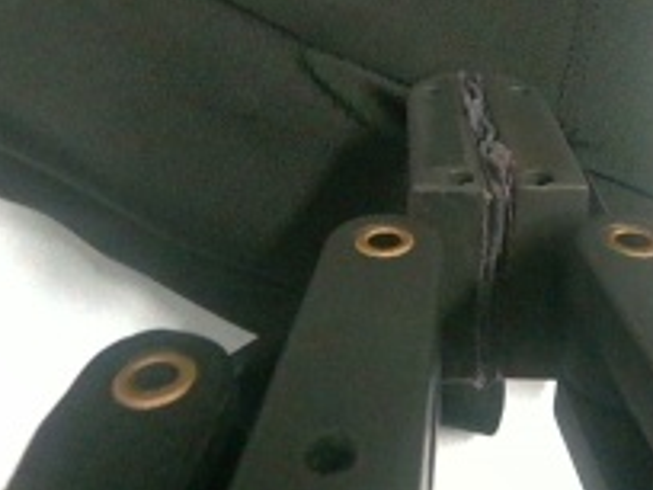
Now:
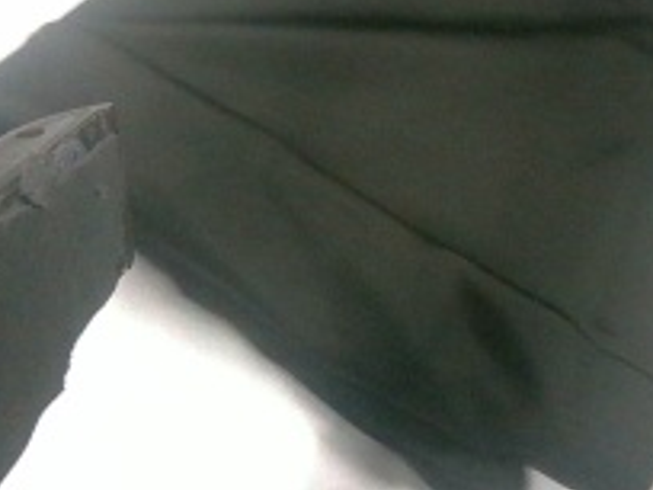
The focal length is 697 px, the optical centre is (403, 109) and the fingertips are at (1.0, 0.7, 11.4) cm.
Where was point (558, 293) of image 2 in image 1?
[505, 101]
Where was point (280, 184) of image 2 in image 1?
out of view
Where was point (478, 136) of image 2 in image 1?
out of view
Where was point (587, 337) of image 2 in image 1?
[555, 153]
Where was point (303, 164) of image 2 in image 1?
out of view
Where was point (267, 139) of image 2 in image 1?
out of view
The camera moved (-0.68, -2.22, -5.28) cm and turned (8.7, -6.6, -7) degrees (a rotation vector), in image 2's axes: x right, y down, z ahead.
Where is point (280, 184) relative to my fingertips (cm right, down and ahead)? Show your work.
Match in image 1: out of view, so can't triangulate
Depth ≈ 17.9 cm
Right of the camera = (x - centre x) * depth / focal length = (280 - 403) * 17.9 / 697 = -3.2 cm
Down from the camera = (y - centre y) * depth / focal length = (184 - 109) * 17.9 / 697 = 1.9 cm
Offset = (right, down, depth) - fingertips = (-3.2, 1.9, 17.9) - (1.0, 0.7, 11.4) = (-4.2, 1.2, 6.5) cm
Between the fingers? no
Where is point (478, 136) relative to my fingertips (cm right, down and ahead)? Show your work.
Match in image 1: out of view, so can't triangulate
Depth ≈ 20.6 cm
Right of the camera = (x - centre x) * depth / focal length = (478 - 403) * 20.6 / 697 = 2.2 cm
Down from the camera = (y - centre y) * depth / focal length = (136 - 109) * 20.6 / 697 = 0.8 cm
Offset = (right, down, depth) - fingertips = (2.2, 0.8, 20.6) - (1.0, 0.7, 11.4) = (1.2, 0.1, 9.2) cm
Between the fingers? no
